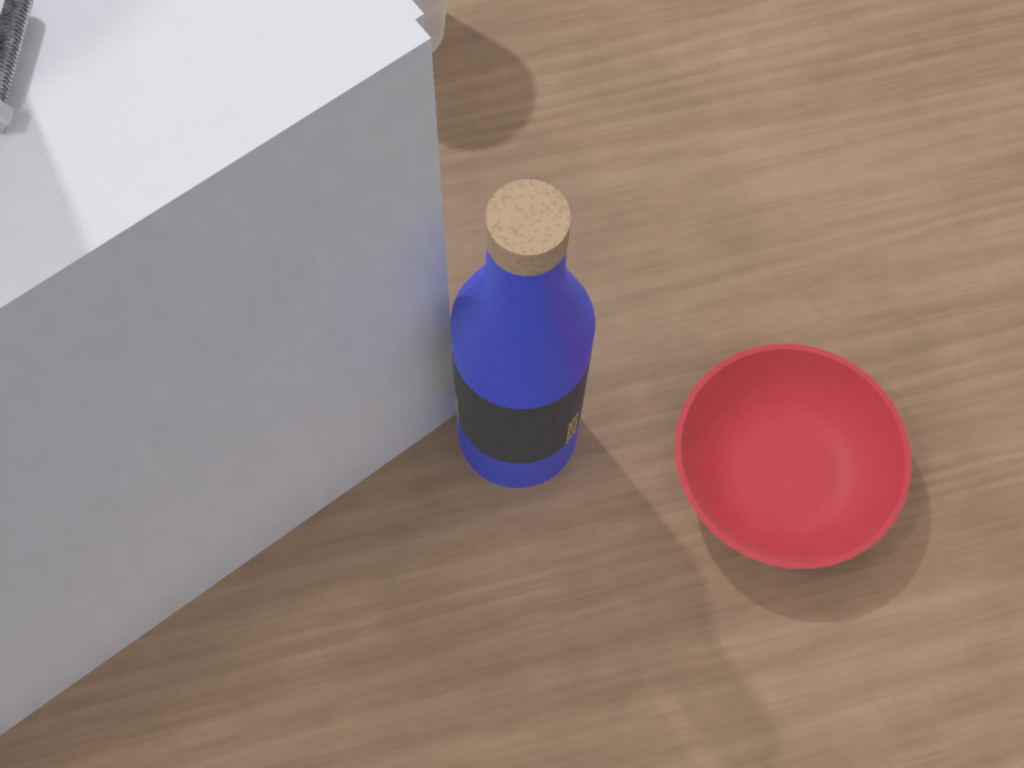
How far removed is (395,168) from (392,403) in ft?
0.644

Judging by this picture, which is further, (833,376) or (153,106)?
(833,376)

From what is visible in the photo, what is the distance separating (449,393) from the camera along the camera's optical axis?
2.251ft

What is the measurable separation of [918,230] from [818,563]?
20.6 centimetres

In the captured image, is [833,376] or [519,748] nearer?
[519,748]

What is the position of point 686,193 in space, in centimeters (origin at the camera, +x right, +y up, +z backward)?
(9.4, 10.3, -76.6)

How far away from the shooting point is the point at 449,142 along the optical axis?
77.5 cm

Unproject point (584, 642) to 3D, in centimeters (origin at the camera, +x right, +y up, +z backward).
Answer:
(3.5, -12.3, -67.8)

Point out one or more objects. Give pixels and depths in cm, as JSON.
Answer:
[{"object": "bottle", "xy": [521, 342], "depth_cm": 55.5}]

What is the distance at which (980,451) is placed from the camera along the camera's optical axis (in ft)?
2.346

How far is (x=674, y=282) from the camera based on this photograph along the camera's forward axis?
747 millimetres

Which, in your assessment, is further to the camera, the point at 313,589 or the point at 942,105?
the point at 942,105

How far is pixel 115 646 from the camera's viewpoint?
665 millimetres

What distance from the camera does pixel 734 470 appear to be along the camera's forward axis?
2.315 feet

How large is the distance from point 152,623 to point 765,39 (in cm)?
45.7

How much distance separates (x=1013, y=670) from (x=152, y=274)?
461 mm

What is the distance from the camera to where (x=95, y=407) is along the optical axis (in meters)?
0.464

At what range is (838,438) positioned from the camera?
27.97 inches
